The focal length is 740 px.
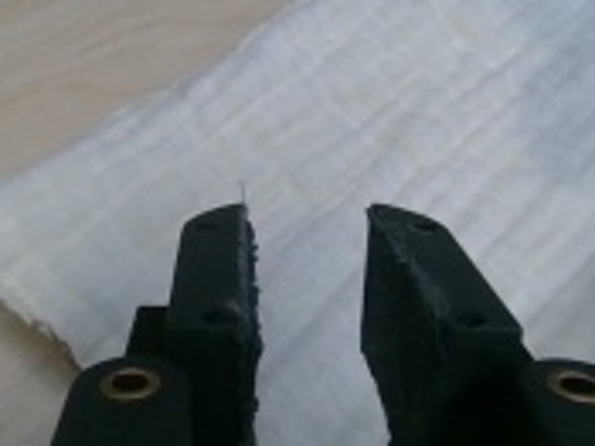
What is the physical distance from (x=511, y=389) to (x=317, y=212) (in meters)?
0.114

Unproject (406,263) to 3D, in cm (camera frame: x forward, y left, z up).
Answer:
(9.1, -1.3, -0.5)

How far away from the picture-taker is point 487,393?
79 millimetres

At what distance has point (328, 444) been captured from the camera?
0.514ft

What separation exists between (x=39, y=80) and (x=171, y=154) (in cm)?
4.3

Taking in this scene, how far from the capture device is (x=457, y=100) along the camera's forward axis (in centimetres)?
21.8

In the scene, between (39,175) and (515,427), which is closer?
(515,427)

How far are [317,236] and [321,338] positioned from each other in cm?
2.7

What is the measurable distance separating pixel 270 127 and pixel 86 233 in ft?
0.190

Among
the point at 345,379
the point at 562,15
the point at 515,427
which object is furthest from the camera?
the point at 562,15

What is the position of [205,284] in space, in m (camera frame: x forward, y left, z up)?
(0.086, 0.011, -0.007)

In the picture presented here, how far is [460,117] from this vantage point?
8.45 inches

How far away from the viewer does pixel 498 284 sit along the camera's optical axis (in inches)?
7.31

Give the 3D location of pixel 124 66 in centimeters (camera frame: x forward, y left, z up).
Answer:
(20.3, 4.9, 4.4)

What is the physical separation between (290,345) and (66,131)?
0.080 metres

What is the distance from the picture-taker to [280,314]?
0.560 ft

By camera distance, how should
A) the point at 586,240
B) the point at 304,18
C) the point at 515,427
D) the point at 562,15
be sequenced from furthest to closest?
the point at 562,15, the point at 304,18, the point at 586,240, the point at 515,427

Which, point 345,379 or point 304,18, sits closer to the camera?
point 345,379

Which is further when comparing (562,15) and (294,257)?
(562,15)

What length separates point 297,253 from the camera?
7.09 inches

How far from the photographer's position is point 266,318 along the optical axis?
16.9cm

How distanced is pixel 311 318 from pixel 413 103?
7.6 cm

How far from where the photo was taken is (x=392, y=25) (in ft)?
0.756
